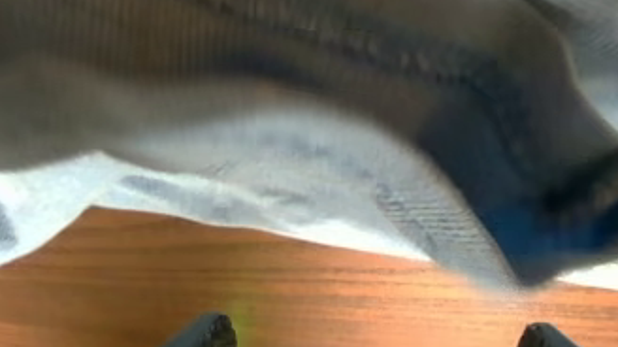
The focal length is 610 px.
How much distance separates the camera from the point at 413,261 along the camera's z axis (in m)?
0.177

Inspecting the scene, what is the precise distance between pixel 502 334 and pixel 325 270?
0.064 metres

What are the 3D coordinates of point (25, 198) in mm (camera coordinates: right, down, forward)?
(-55, 5, 127)

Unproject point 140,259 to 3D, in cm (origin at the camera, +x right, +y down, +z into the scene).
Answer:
(-5.5, 2.8, 21.2)

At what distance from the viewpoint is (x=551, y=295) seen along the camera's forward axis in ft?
0.580

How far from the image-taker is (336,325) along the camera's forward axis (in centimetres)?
22.1

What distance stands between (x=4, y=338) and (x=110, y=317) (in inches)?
3.01

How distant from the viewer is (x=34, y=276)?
23.9cm

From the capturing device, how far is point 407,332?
0.703 ft

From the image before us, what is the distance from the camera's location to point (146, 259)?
0.693 ft

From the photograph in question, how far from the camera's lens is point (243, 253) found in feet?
0.638

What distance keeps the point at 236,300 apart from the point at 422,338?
0.067 m

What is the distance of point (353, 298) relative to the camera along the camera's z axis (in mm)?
203

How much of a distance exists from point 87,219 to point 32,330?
114mm

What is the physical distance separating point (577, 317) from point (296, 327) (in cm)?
9.8

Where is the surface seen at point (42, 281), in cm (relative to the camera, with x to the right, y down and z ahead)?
(-9.7, 3.9, 24.1)

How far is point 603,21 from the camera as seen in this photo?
89 millimetres
